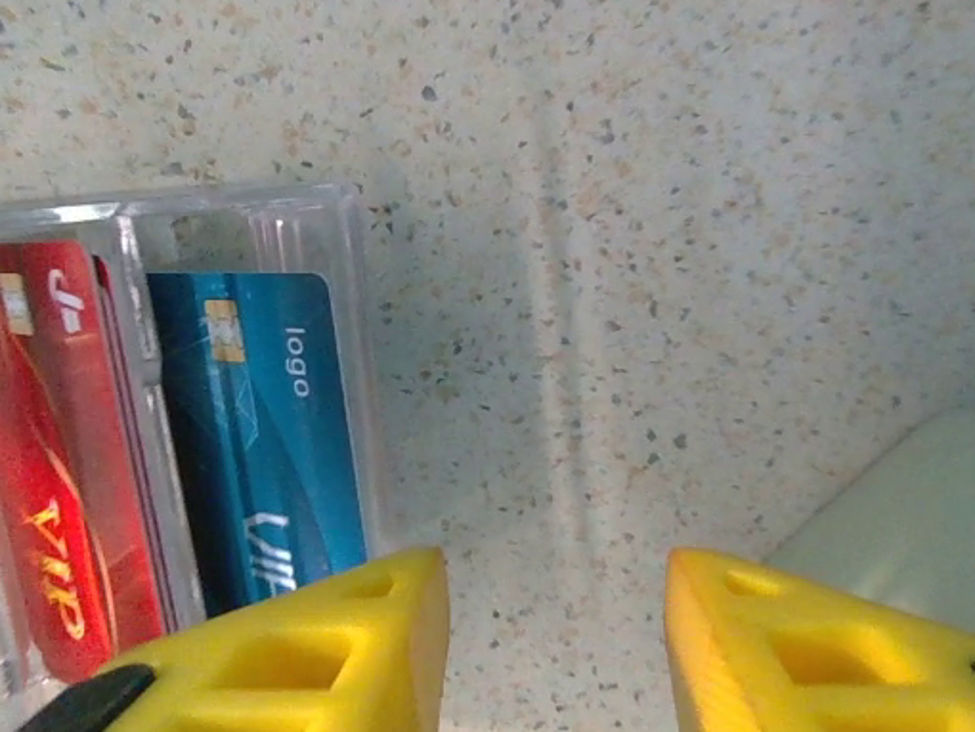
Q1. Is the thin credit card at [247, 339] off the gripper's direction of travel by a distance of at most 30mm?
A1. no

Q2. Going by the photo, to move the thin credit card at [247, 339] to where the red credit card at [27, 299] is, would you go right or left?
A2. left

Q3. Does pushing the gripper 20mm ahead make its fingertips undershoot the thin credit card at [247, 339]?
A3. yes

